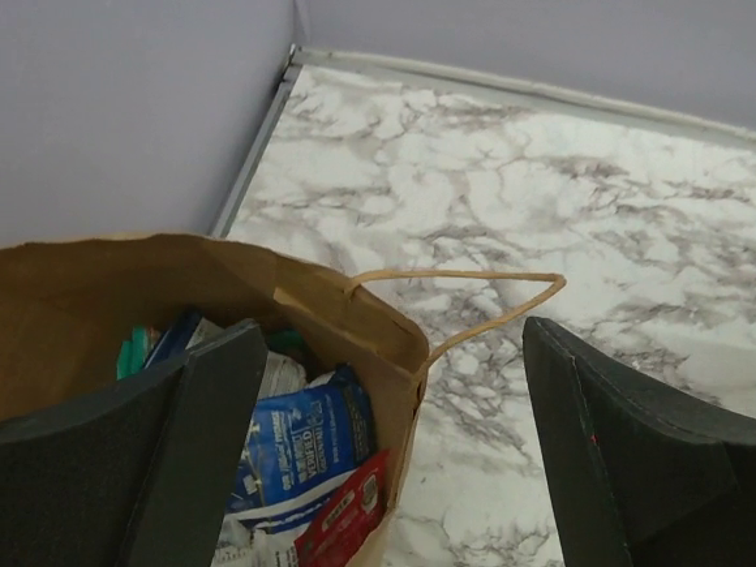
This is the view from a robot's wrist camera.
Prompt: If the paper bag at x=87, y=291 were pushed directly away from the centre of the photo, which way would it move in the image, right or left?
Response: Left

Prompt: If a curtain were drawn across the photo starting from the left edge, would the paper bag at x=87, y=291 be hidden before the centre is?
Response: Yes

